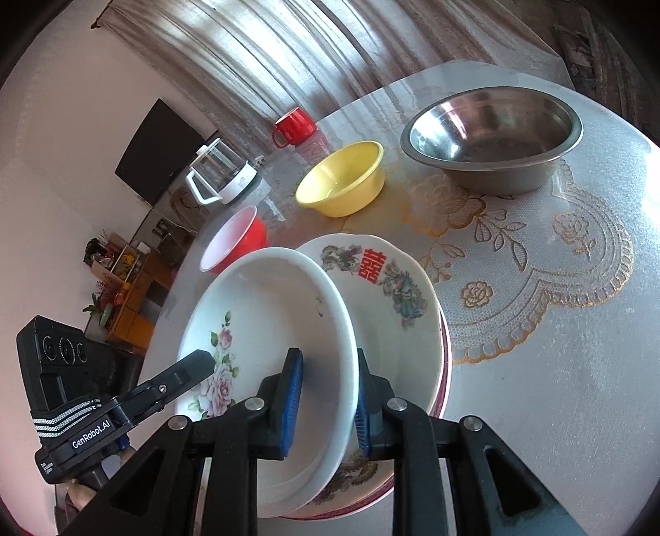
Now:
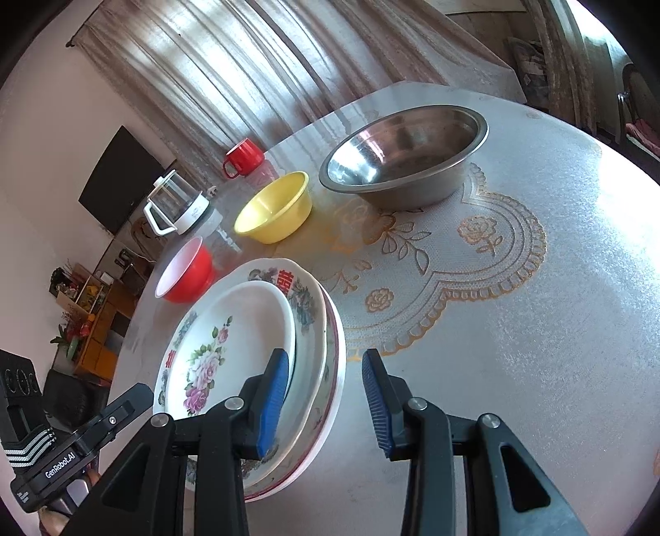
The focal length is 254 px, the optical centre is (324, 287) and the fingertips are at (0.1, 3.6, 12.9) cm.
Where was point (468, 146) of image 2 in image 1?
[566, 140]
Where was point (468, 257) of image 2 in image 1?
[566, 258]
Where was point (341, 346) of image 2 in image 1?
[449, 347]
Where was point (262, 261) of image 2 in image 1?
[340, 237]
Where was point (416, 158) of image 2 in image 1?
[498, 139]
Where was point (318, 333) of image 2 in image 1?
[431, 330]
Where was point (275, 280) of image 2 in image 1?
[359, 261]
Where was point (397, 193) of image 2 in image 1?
[492, 176]
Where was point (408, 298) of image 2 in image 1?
[508, 296]
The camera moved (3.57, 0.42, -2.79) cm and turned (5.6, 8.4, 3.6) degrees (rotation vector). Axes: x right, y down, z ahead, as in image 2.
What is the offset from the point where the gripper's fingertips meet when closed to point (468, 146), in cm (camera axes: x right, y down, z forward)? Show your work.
Same point in image 1: (566, 140)
Lens distortion: too large to triangulate
Depth by eye ≈ 14.2 cm
Right of the camera ≈ 10.5 cm
Down from the camera ≈ -10.3 cm
From the fingertips = (right, down, depth) − fingertips = (10.5, -10.3, 14.2) − (0.1, 3.6, 12.9) = (10.4, -13.9, 1.3) cm
Between the fingers? no
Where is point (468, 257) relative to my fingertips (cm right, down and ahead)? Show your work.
Same point in image 1: (566, 258)
Lens distortion: too large to triangulate
Depth by eye ≈ 15.7 cm
Right of the camera ≈ 10.1 cm
Down from the camera ≈ -2.1 cm
From the fingertips = (right, down, depth) − fingertips = (10.1, -2.1, 15.7) − (0.1, 3.6, 12.9) = (10.0, -5.7, 2.8) cm
Between the fingers? no
